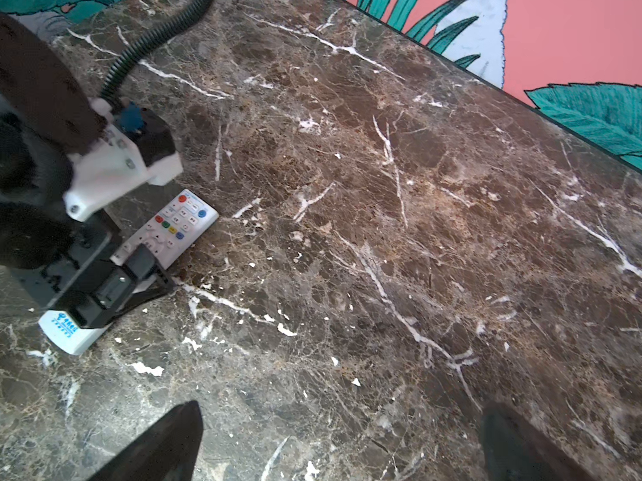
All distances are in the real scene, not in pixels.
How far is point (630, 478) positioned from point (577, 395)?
0.237 ft

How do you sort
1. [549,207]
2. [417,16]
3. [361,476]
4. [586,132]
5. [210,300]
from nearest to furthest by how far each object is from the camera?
[361,476]
[210,300]
[549,207]
[586,132]
[417,16]

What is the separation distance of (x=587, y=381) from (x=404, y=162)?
0.998 feet

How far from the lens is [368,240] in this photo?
341 mm

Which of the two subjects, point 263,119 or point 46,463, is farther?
point 263,119

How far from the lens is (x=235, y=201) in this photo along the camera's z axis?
14.33 inches

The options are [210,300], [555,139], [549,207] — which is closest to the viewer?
[210,300]

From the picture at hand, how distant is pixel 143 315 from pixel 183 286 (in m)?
0.046

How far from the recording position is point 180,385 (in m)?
0.281

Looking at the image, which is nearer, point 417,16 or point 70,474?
point 70,474

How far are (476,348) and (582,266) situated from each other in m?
0.173

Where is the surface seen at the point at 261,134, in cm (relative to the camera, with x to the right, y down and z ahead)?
(-7.9, -13.3, 40.6)

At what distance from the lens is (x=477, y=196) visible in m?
0.367

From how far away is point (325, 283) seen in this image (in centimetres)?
32.1

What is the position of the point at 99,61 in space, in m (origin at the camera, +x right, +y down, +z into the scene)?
(-0.324, -0.246, 0.462)

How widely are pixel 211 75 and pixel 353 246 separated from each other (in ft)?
1.076

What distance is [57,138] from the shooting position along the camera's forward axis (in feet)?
0.545

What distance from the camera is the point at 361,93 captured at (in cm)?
43.8

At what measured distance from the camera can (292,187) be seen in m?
0.372

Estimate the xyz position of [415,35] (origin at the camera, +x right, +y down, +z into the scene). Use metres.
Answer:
(0.167, -0.336, 0.518)

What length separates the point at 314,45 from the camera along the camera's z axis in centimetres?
48.1

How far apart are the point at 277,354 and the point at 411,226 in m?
0.205

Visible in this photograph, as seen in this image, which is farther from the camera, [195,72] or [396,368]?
[195,72]
